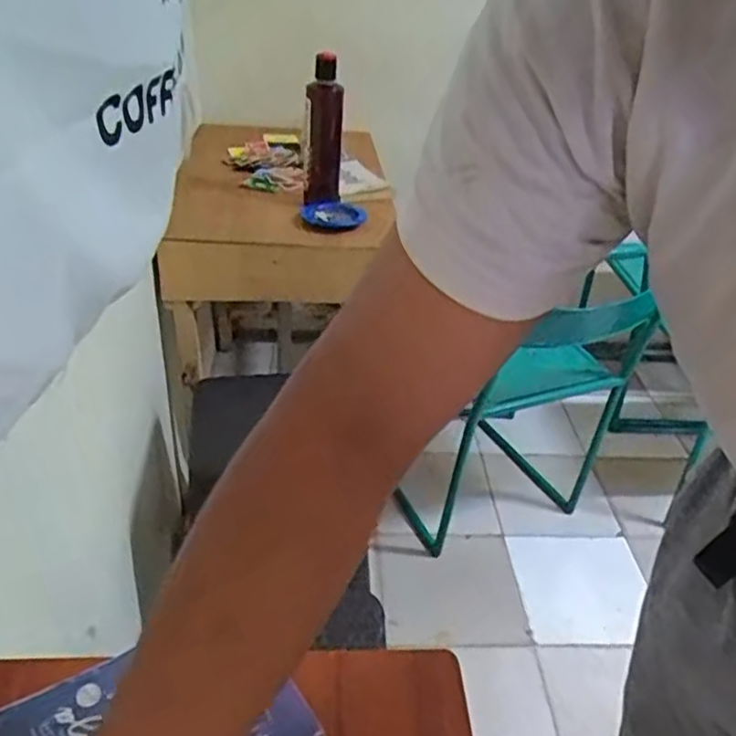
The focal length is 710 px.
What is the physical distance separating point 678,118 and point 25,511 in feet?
3.992

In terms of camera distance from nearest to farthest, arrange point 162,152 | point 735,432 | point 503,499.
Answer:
point 735,432, point 162,152, point 503,499

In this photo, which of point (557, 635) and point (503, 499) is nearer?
point (557, 635)

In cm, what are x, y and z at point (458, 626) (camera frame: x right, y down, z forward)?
(18.4, 52.5, 143.6)

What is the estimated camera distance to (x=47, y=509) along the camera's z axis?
1.233 m

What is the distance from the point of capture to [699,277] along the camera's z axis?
0.281 metres

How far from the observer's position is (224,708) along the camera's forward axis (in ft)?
1.044

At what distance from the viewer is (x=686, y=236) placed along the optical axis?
26.9 cm

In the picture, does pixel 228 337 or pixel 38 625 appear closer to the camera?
pixel 38 625

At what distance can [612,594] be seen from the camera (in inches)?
61.64

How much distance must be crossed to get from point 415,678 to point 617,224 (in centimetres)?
38.1

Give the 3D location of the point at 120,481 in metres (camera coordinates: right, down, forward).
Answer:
(-0.481, 0.221, 1.376)

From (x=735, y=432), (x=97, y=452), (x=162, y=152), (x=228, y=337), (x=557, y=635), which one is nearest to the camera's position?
(x=735, y=432)

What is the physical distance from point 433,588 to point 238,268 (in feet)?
2.608

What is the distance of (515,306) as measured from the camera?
1.013ft

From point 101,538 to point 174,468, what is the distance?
0.693 ft

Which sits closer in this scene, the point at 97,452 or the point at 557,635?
the point at 97,452

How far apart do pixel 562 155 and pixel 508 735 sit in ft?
4.102

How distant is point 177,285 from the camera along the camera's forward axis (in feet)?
4.150

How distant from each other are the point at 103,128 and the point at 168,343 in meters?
0.693

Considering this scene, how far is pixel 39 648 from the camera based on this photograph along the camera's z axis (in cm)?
130.8

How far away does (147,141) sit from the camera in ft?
2.540

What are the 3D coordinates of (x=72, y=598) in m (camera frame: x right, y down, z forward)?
(-0.557, 0.435, 1.337)
